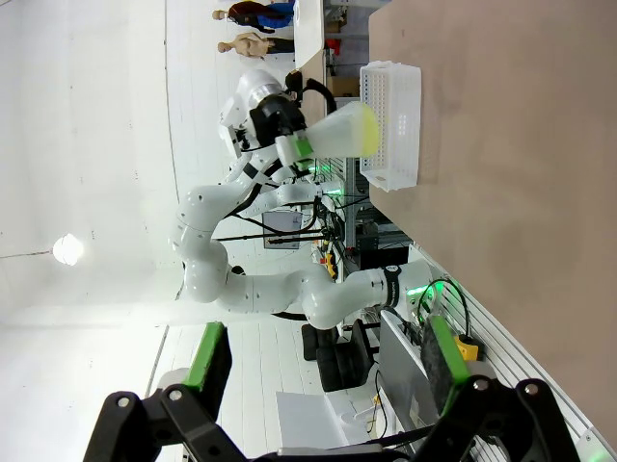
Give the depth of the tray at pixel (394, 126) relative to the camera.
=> 697 millimeters
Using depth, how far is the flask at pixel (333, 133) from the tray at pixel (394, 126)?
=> 183 millimeters
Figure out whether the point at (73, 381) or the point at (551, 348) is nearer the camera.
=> the point at (551, 348)
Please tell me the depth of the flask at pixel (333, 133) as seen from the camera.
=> 589 millimeters
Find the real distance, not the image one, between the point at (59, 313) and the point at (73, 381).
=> 1535 millimeters
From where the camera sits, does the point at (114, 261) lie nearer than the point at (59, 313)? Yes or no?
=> no
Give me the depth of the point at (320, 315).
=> 905 millimeters
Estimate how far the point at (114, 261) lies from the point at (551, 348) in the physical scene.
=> 5676 millimeters
